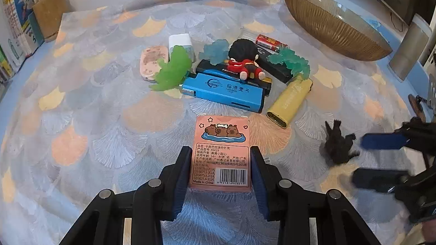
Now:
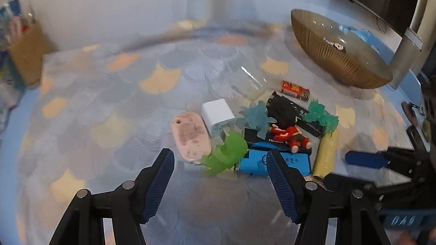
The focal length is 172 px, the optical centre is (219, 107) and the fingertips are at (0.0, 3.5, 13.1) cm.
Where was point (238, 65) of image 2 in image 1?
[219, 20]
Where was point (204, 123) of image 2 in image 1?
[168, 52]
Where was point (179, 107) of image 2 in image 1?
[155, 45]
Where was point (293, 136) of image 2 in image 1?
[246, 65]
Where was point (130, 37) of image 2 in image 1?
out of view
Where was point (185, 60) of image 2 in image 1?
[172, 14]
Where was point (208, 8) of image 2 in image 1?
out of view
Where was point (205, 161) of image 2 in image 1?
[156, 77]
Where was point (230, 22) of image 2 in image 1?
out of view
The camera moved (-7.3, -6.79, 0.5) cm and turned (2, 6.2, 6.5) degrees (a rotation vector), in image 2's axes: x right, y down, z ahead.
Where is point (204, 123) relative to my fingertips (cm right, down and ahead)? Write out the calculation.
Match in image 1: (168, 52)
Lens distortion: too large to triangulate
Depth ≈ 18.2 cm
Right of the camera = (x - centre x) × depth / focal length = (204 - 219) × 18.2 / 172 = -1.6 cm
Down from the camera = (y - centre y) × depth / focal length = (123 - 107) × 18.2 / 172 = 1.7 cm
Offset = (right, down, depth) - fingertips = (-1.6, 1.7, 18.2) - (0.0, 3.5, 13.1) = (-1.6, -1.8, 5.1) cm
Between the fingers? no
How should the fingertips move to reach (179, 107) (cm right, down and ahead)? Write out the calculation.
Match in image 1: (155, 45)
Lens distortion: too large to triangulate
Depth ≈ 20.5 cm
Right of the camera = (x - centre x) × depth / focal length = (179 - 219) × 20.5 / 172 = -4.8 cm
Down from the camera = (y - centre y) × depth / focal length = (107 - 107) × 20.5 / 172 = 0.0 cm
Offset = (right, down, depth) - fingertips = (-4.8, 0.0, 20.5) - (0.0, 3.5, 13.1) = (-4.8, -3.5, 7.4) cm
Between the fingers? no
